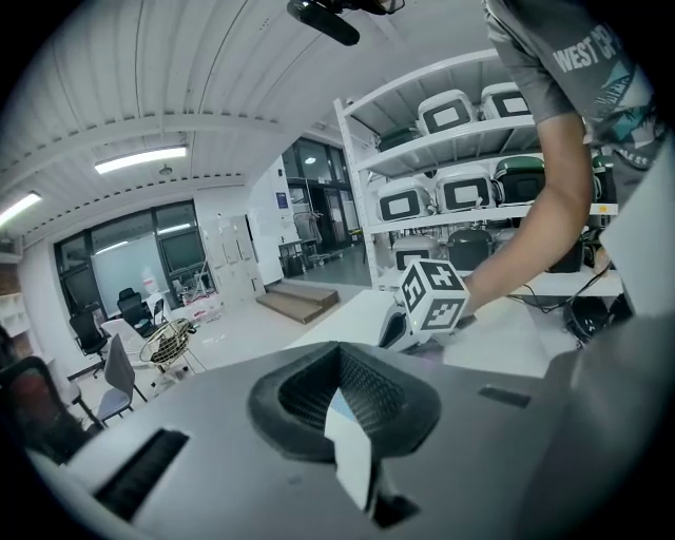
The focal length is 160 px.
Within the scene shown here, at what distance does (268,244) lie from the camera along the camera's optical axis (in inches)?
133.07

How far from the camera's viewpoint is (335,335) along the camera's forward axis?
1.420ft

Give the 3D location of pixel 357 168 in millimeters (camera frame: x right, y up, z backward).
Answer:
(124, 637, -929)

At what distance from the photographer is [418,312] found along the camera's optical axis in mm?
183

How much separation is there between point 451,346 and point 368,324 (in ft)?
0.76

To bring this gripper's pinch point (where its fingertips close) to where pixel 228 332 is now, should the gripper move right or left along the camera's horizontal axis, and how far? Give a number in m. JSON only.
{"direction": "left", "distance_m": 1.671}

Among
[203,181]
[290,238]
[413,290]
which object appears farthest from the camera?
[290,238]

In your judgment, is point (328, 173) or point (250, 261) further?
point (328, 173)

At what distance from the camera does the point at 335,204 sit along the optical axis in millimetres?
5934

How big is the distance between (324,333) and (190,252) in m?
3.85

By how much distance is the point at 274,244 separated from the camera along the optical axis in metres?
3.50

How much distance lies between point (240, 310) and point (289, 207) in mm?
2934

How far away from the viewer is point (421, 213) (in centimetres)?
80.9

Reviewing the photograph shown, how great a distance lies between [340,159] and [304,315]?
683.2 centimetres

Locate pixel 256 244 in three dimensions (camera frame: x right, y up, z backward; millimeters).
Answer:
(-1728, 486, -3180)

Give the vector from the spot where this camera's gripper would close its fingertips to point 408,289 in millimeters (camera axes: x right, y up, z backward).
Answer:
(93, 21, -104)

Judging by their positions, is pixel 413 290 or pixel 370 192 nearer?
pixel 413 290

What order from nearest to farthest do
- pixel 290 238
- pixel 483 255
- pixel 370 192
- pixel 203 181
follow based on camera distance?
1. pixel 483 255
2. pixel 203 181
3. pixel 290 238
4. pixel 370 192

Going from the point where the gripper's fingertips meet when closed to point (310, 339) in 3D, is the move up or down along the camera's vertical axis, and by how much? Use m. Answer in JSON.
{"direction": "down", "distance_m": 0.159}

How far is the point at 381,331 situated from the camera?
0.30m

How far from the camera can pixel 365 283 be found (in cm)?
216.1

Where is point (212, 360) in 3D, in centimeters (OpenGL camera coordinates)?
(-149.8, -112.1, -145.6)

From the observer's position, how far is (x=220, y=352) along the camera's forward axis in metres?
1.59

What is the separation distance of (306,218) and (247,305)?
3059mm

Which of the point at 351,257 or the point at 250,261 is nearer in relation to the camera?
the point at 250,261

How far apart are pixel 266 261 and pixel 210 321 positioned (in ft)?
5.53

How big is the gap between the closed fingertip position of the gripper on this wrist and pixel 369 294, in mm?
560
